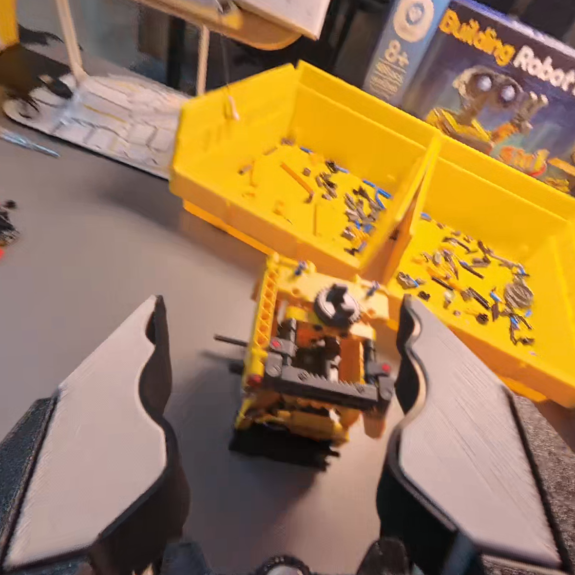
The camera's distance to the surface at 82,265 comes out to 33 cm.
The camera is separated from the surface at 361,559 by 22 cm.
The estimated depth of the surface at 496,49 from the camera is 48 cm.
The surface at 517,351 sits 34 cm from the camera.
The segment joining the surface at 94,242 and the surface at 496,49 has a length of 49 cm.
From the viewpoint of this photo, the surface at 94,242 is 35 cm away.
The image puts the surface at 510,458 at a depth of 7 cm.
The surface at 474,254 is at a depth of 54 cm.
